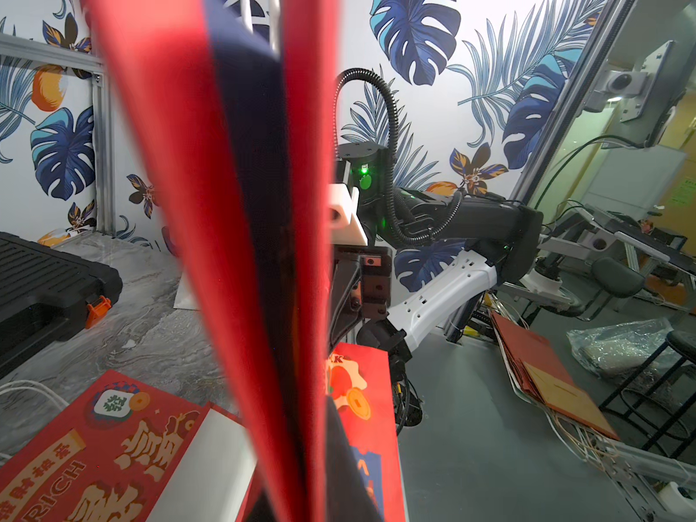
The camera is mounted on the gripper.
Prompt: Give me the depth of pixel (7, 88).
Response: Approx. 46.0 centimeters

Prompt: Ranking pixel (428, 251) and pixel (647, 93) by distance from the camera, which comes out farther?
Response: Pixel (428, 251)

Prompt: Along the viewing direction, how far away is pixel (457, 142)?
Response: Approx. 68.6 centimeters

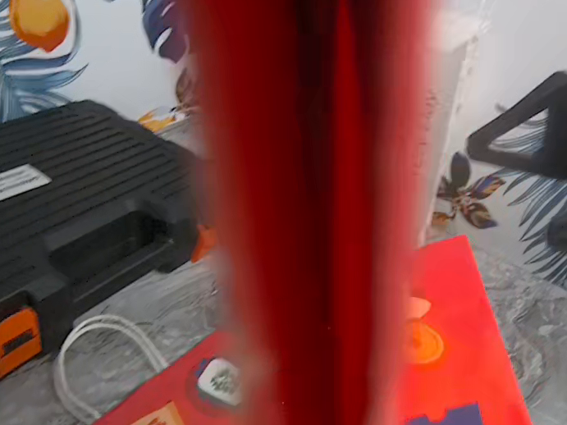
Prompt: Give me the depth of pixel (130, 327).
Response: Approx. 55.3 centimeters

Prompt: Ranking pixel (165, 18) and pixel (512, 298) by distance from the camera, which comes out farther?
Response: Pixel (165, 18)

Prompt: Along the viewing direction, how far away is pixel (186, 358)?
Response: Approx. 52.8 centimeters

